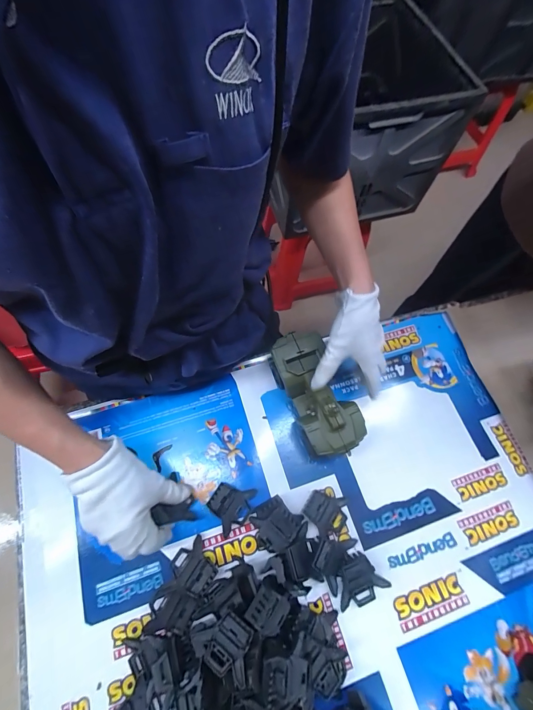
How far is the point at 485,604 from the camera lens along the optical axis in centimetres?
40.8

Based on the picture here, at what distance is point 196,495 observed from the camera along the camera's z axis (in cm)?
43.8

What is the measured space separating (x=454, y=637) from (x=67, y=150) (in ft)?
1.993

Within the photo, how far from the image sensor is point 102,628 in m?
0.383

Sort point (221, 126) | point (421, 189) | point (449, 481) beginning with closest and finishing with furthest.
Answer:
point (221, 126) < point (449, 481) < point (421, 189)

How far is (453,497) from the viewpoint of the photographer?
17.86 inches

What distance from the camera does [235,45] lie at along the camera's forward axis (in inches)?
5.92

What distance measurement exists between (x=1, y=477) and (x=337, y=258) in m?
0.547

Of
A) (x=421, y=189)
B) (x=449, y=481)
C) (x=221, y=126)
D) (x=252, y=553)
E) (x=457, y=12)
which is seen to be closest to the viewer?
(x=221, y=126)

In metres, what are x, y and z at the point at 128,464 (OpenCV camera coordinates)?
(-0.158, 0.126, 0.363)

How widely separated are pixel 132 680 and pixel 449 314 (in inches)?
26.90

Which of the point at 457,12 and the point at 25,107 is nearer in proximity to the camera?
the point at 25,107

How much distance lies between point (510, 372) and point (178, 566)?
23.41 inches

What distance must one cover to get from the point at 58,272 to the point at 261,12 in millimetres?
174

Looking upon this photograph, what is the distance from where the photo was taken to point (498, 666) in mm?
383

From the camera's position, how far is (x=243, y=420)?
1.576 feet

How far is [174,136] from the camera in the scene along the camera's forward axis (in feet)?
0.540

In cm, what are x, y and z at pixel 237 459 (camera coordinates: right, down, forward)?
(-4.2, 15.2, 45.9)

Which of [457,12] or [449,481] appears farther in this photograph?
[457,12]

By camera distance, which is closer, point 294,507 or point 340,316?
point 340,316

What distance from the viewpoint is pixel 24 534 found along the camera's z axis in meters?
0.417

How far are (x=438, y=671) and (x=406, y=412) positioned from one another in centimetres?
32.0

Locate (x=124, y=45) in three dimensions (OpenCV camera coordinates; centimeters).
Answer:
(-6.0, -13.1, 13.4)
